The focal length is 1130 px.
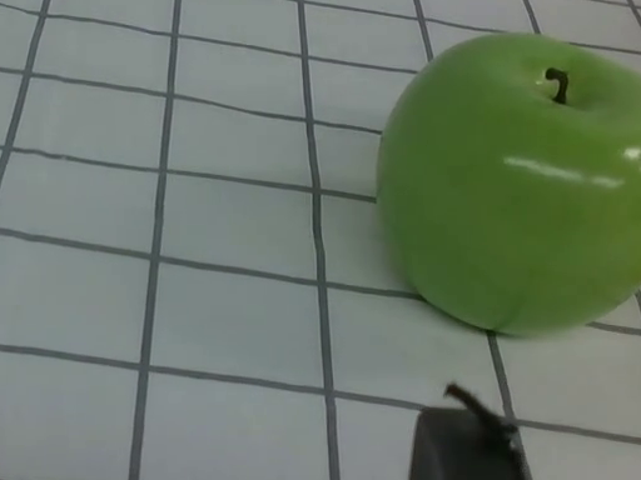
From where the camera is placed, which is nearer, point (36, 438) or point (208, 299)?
point (36, 438)

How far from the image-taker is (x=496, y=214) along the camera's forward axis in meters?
0.281

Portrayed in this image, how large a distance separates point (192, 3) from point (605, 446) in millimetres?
212

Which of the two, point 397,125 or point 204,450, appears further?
point 397,125

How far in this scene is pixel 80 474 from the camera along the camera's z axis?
25.0 cm

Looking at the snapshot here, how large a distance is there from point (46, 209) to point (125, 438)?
0.079 meters

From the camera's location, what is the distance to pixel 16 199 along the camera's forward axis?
1.013 feet

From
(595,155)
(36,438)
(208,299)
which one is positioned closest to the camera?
(36,438)

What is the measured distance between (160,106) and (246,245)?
6.5 centimetres

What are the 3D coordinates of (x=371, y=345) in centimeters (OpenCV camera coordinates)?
(1.3, 2.8, 30.4)

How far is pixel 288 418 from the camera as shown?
0.278m

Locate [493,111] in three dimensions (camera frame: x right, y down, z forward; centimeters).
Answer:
(4.1, -3.1, 28.0)

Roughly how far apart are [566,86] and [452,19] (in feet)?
0.526

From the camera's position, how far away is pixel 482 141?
0.279 m

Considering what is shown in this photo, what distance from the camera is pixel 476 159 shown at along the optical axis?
0.916 feet

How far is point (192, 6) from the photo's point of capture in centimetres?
40.6

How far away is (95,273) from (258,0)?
163mm

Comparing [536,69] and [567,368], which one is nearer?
[536,69]

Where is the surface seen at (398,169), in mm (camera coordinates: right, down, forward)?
(20, -18, 296)

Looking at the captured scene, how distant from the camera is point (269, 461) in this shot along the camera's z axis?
267 mm

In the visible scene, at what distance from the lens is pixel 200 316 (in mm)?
295

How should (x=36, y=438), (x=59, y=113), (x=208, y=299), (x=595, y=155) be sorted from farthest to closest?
1. (x=59, y=113)
2. (x=208, y=299)
3. (x=595, y=155)
4. (x=36, y=438)

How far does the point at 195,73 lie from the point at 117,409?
14.7 centimetres
